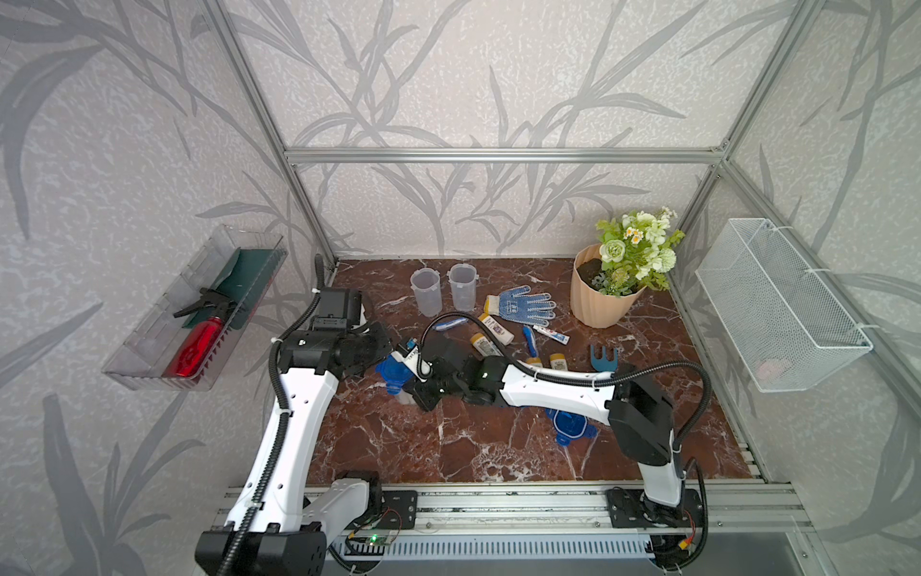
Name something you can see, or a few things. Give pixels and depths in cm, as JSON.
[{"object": "small white toothpaste tube", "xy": [564, 340], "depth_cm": 101.6}, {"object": "aluminium frame post", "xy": [270, 131], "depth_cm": 88.5}, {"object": "green mat in tray", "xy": [240, 287], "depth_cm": 72.2}, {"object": "aluminium base rail", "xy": [467, 517], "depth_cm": 74.9}, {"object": "green white artificial flowers", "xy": [639, 245], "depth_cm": 85.6}, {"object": "beige ribbed flower pot", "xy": [596, 308], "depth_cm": 95.2}]
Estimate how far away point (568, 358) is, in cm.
98.6
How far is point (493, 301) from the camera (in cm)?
110.2
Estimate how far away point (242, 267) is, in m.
0.774
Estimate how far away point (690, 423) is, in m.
0.510
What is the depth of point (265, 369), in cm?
91.5
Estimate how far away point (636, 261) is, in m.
0.868
